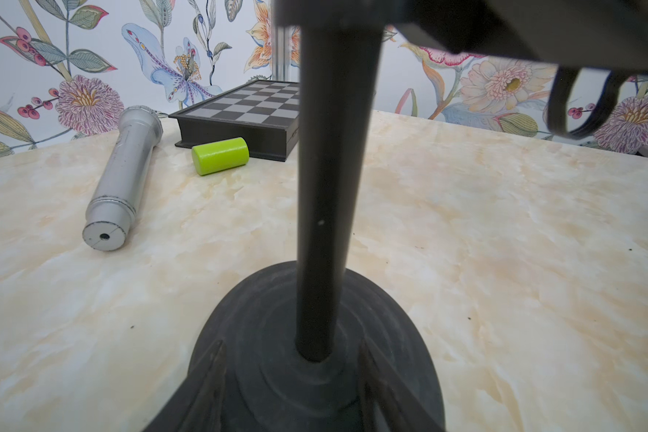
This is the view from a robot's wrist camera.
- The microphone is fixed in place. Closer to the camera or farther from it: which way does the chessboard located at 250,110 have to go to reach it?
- Closer.
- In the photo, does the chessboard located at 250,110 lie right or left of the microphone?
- Right.
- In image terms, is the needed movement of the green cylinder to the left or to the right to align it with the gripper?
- Right.
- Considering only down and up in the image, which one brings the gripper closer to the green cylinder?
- Up.
